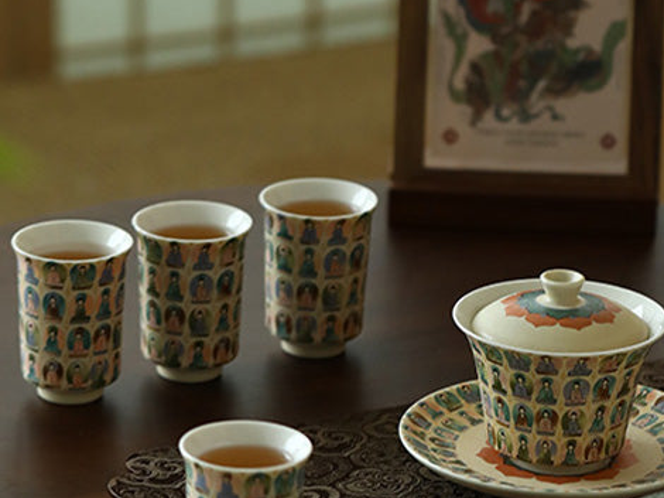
Question: Quick question, how long is the gaiwan lid? (Unit: m) Tell me briefly.
Answer: 0.08 m.

